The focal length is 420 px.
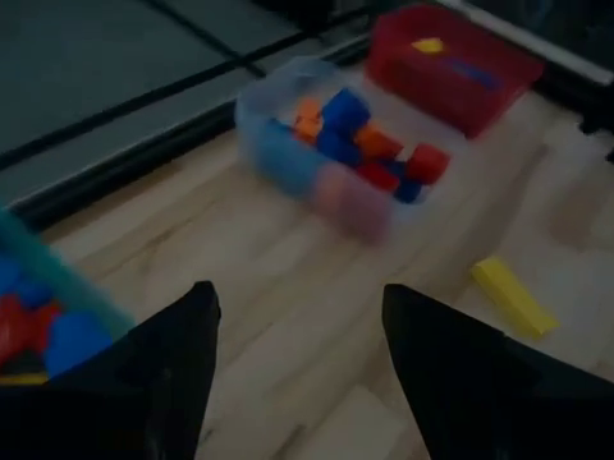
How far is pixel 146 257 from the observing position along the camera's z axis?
315 millimetres

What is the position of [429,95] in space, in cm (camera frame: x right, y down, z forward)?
(14.6, -16.3, 51.5)

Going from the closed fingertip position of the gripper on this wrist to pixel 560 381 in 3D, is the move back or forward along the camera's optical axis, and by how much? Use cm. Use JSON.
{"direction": "back", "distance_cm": 4.7}

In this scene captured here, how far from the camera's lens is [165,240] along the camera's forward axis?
328 millimetres

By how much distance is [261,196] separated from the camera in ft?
1.254

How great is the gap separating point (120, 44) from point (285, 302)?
212.2 cm

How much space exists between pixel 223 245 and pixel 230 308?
57 mm

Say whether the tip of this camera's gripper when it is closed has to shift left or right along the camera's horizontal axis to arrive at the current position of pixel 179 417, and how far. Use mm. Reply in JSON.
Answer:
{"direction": "left", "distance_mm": 22}

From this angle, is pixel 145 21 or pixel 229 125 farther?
pixel 145 21

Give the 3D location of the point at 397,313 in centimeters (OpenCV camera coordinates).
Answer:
(2.1, 2.0, 10.0)

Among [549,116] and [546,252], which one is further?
[549,116]

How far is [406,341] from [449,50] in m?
0.583

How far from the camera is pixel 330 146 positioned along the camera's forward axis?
373mm

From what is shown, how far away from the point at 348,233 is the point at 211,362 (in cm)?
29.1

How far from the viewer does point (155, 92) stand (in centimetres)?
178.9

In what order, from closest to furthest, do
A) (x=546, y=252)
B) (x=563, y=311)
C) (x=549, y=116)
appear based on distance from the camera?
(x=563, y=311)
(x=546, y=252)
(x=549, y=116)

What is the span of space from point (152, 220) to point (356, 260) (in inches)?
6.92

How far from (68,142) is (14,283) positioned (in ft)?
4.908

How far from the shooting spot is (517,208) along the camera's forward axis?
452mm

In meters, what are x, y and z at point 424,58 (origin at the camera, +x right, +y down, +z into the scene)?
(0.134, -0.199, 0.493)

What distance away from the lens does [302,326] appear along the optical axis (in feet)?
1.019

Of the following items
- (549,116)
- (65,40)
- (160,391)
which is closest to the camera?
(160,391)

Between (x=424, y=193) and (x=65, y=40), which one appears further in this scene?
(x=65, y=40)

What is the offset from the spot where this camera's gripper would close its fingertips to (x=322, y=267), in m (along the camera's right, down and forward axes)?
(0.013, 0.011, 0.239)

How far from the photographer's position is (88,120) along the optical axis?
159.8 centimetres

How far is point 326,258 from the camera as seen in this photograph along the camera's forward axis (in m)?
0.355

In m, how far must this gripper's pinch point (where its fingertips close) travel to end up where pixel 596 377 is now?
0.062
